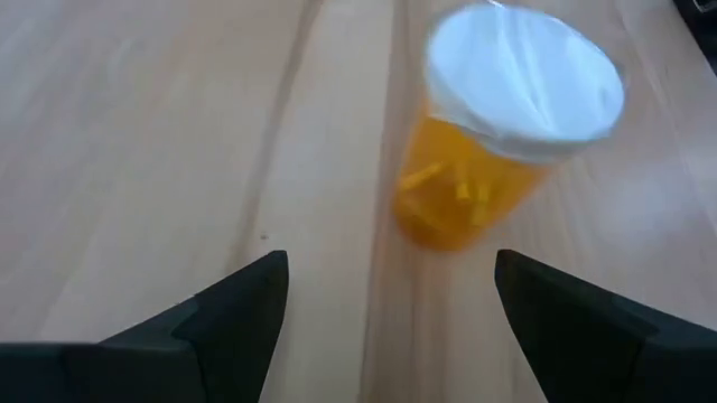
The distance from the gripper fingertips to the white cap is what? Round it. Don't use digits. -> Six centimetres.
